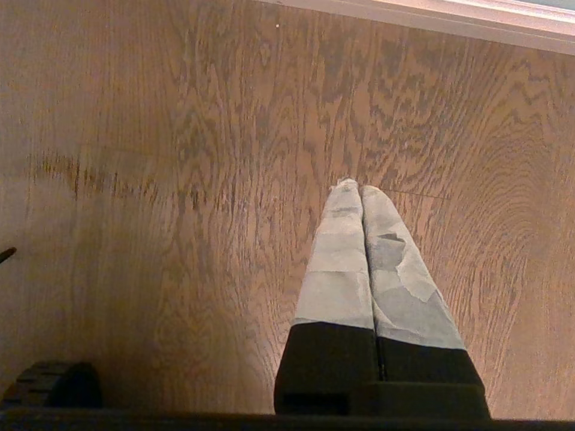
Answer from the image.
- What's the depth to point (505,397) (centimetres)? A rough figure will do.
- 55 cm
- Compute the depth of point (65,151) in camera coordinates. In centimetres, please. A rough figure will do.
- 54 cm
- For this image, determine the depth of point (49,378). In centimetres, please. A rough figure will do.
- 50 cm
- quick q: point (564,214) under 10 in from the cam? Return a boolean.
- false
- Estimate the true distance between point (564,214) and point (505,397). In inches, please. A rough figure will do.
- 11 in
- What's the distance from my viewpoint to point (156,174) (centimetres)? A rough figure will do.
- 53 cm
